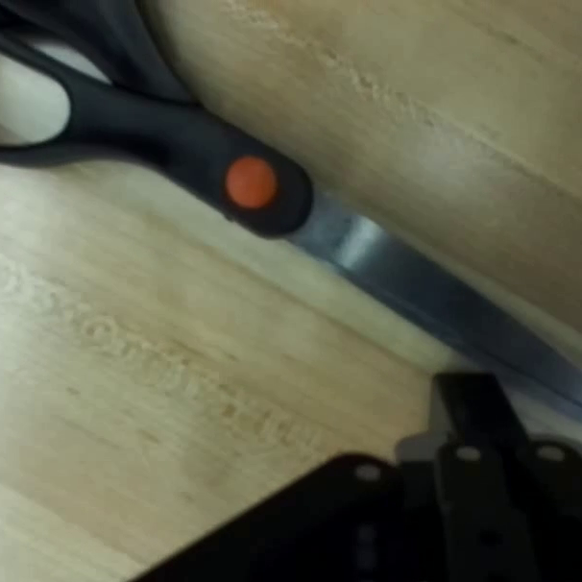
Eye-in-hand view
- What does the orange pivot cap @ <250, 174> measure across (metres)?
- roughly 0.011 metres
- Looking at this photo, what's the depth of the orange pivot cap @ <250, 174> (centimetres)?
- roughly 15.3 centimetres
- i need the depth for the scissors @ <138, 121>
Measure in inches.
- roughly 6.1 inches
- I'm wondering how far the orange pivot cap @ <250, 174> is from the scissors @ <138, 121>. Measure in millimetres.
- roughly 28 millimetres
